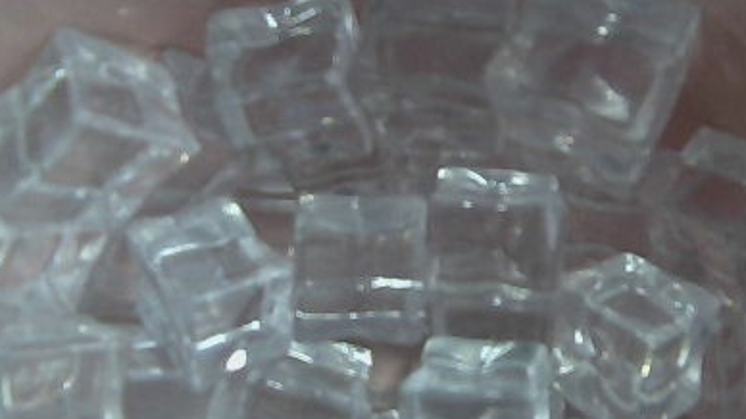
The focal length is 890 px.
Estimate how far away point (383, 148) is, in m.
0.15
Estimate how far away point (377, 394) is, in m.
0.16
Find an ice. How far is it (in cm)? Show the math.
Location: (587, 73)
Opposite edges: (498, 50), (671, 104)
Size in pixels = sqrt((671 - 498)^2 + (104 - 50)^2) = 181 px
Real size ≈ 2.7 cm
Distance from the camera = focal length * real size / size in pixels = 890 * 2.7 / 181 = 13.3 cm
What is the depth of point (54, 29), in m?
0.13
